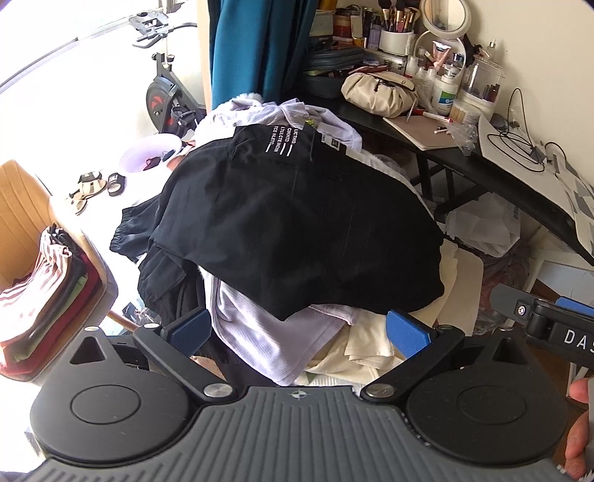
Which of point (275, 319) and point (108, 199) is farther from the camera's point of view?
point (108, 199)

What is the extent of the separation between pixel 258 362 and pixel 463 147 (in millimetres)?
743

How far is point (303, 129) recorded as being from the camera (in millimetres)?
539

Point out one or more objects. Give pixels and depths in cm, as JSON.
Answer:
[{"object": "pale lilac garment", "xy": [267, 334], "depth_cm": 44.6}, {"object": "black desk", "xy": [483, 174], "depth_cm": 60.3}, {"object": "cream bag", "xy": [379, 95], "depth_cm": 67.1}, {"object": "exercise bike", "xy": [167, 100], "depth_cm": 141.2}]

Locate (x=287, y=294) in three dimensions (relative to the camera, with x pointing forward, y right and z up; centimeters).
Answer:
(43.2, -1.8, -8.0)

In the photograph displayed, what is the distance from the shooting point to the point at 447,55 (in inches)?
29.57

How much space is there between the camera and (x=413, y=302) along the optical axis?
525 mm

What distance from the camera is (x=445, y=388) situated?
56mm

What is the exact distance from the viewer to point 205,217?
1.559 feet

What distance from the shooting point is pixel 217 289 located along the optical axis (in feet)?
1.527

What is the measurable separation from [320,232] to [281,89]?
54.7 cm

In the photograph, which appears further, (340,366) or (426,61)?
(426,61)

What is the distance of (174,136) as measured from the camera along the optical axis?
5.223 feet

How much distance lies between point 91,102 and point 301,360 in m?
2.015

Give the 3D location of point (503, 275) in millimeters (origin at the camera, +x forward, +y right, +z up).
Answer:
(943, 879, -134)

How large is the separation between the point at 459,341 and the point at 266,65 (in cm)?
82.1

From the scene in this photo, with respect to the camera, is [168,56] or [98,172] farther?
[98,172]

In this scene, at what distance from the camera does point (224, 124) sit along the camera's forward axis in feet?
1.849
